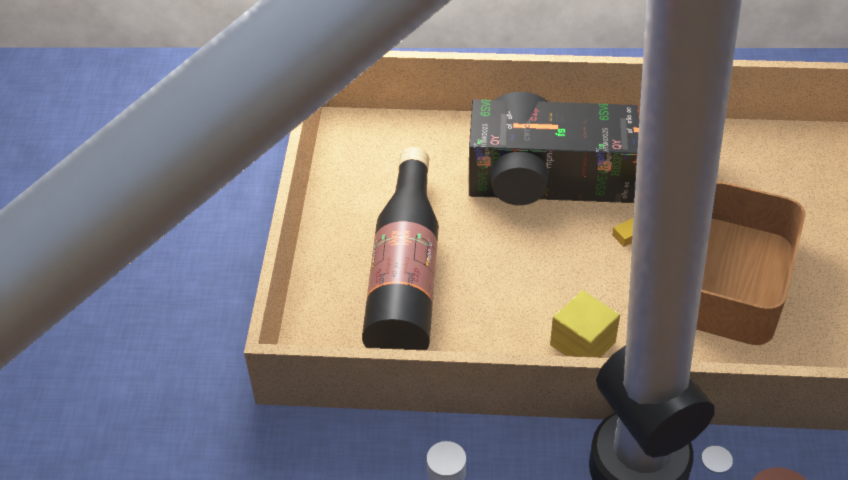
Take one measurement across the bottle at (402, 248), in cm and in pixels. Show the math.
True size ≈ 5.8 cm
Endpoints: (373, 246), (436, 251)
Size in the image = sqrt((436 - 373)^2 + (251 - 246)^2) = 63 px
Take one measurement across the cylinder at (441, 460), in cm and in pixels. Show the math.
True size ≈ 3.1 cm
Endpoints: (427, 460), (465, 460)
Size in the image = 465 - 427 = 38 px
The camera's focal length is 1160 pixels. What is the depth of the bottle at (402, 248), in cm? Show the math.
Depth = focal length * true size / size in the image = 1160 * 5.8 / 63 = 106.8 cm
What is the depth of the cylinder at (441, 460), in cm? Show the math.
Depth = focal length * true size / size in the image = 1160 * 3.1 / 38 = 94.6 cm
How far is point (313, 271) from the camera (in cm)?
111.4
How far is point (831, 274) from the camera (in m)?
1.098
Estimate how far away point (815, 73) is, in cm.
119.5
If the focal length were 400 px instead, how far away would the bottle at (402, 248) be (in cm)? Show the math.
Depth = focal length * true size / size in the image = 400 * 5.8 / 63 = 36.8 cm
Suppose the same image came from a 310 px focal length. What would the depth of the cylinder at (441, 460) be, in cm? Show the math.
Depth = focal length * true size / size in the image = 310 * 3.1 / 38 = 25.3 cm
